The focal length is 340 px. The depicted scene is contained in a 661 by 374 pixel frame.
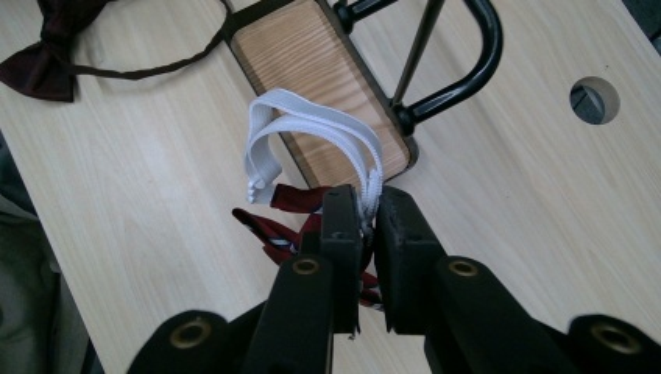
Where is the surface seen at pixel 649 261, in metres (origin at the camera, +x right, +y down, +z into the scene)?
(0.295, 0.069, 0.311)

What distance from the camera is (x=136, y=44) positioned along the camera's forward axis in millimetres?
329

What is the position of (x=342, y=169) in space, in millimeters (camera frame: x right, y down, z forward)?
(11, -16, 308)

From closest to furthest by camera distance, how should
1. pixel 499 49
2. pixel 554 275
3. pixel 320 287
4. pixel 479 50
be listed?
1. pixel 320 287
2. pixel 499 49
3. pixel 554 275
4. pixel 479 50

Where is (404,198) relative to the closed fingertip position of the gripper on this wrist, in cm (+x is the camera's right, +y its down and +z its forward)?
(1.2, -0.3, -1.8)

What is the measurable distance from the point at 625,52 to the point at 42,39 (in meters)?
0.55

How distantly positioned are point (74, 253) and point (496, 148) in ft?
1.32

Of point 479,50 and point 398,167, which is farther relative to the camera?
point 479,50

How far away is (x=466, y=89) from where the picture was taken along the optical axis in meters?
0.13

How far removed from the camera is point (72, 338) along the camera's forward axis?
0.36 metres

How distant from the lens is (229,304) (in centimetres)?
29.9

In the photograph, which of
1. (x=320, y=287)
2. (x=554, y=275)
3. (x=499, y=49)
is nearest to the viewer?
(x=320, y=287)

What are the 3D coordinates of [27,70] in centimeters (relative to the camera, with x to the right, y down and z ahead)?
(-27.4, -10.5, 30.4)

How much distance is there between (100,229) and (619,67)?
52.2cm

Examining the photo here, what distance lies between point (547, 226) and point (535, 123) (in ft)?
0.33

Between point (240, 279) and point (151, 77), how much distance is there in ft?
0.69

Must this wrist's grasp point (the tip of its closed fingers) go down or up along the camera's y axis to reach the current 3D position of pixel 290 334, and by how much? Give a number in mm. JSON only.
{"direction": "down", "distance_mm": 16}

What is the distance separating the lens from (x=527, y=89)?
331 millimetres

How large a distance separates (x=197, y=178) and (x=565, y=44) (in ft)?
1.26

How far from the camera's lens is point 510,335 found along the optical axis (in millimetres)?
51

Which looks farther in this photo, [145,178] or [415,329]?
[145,178]

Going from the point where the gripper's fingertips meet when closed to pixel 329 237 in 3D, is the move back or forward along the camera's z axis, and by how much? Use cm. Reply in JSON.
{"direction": "back", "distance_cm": 3.6}

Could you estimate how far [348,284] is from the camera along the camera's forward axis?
7.6cm

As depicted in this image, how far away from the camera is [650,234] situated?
0.31 meters

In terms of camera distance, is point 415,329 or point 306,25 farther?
point 306,25

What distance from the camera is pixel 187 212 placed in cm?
30.9

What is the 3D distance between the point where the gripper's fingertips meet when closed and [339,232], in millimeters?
35
